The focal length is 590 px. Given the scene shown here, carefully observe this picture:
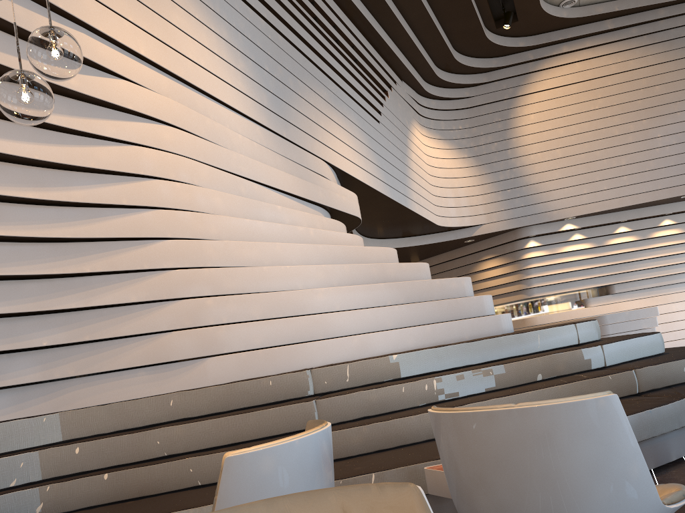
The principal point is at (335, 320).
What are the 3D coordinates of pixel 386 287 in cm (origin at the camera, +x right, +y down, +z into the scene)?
(38, -24, 438)

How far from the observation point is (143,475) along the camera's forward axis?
315 cm

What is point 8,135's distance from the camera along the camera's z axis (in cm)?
283

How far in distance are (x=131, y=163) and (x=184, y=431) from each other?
1542mm

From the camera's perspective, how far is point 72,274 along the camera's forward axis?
321cm

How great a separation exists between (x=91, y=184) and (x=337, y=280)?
5.81 feet

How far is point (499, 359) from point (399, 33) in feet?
20.3

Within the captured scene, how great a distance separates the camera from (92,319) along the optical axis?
10.7ft

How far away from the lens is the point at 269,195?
4574 millimetres

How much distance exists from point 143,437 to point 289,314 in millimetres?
1189

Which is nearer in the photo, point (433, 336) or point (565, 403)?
point (565, 403)

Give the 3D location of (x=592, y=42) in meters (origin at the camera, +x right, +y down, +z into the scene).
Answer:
(4.49, -4.87, 10.32)

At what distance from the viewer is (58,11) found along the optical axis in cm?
296

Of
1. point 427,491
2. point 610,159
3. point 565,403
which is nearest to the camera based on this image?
point 565,403

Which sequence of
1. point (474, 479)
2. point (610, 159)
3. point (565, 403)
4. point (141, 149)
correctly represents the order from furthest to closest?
point (610, 159)
point (141, 149)
point (474, 479)
point (565, 403)

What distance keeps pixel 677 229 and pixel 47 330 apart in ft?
37.0

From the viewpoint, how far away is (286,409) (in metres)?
3.43

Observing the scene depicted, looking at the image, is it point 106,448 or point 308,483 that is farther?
point 106,448

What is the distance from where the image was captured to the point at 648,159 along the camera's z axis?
10204 mm

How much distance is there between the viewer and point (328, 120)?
6.09 m

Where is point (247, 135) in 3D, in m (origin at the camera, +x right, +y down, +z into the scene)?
(-0.67, -1.41, 4.49)

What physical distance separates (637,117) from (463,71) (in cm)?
310

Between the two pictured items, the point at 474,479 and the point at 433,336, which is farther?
the point at 433,336
